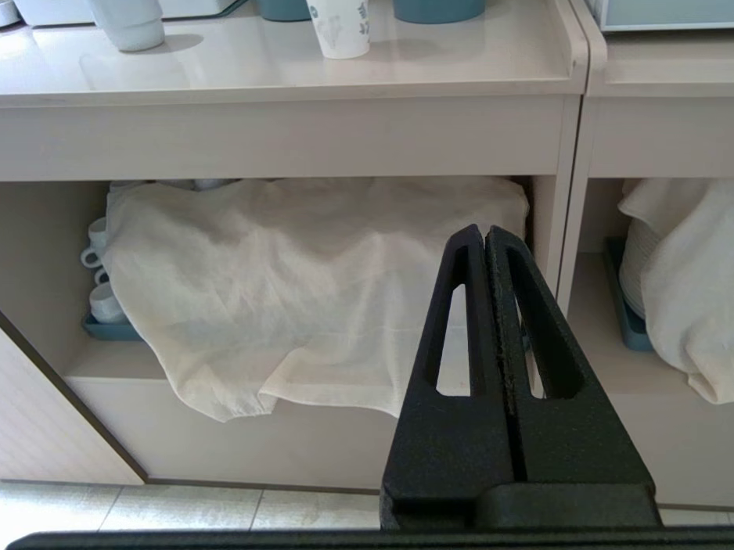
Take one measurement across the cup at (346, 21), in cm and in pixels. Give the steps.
Physical size ≈ 5.7 cm
Edge pixels: (313, 23), (368, 21)
Size in pixels = sqrt((368 - 313)^2 + (23 - 21)^2) = 55 px
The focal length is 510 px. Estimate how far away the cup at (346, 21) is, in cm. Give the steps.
Distance = focal length * physical size / size in pixels = 510 * 5.7 / 55 = 52.9 cm
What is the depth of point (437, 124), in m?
0.509
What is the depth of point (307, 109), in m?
0.509
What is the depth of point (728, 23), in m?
0.515
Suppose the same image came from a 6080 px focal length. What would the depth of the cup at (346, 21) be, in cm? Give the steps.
Distance = focal length * physical size / size in pixels = 6080 * 5.7 / 55 = 630.1 cm
